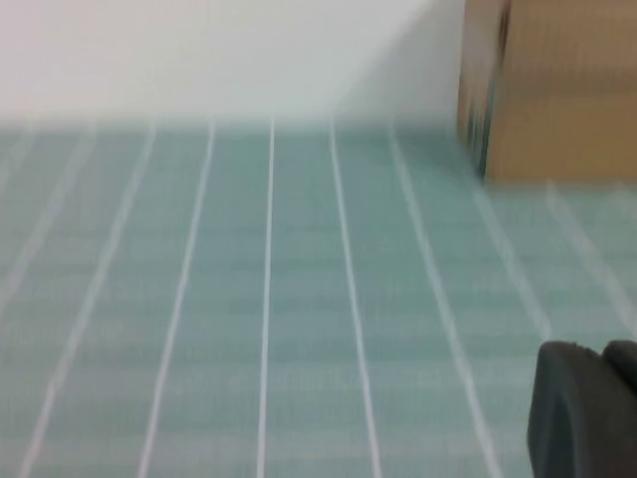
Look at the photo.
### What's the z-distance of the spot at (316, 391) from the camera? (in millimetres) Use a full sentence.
From where the picture was taken, the spot at (316, 391) is about 332 mm away.

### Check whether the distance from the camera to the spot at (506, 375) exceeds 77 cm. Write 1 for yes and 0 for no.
0

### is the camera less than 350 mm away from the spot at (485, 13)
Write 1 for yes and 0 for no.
0

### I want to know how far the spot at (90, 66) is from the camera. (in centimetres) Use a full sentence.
The z-distance from the camera to the spot at (90, 66) is 57.9 cm.

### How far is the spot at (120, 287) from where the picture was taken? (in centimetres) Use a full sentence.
The spot at (120, 287) has a depth from the camera of 40.5 cm.

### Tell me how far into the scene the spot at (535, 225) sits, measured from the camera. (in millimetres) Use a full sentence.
From where the picture was taken, the spot at (535, 225) is about 457 mm away.

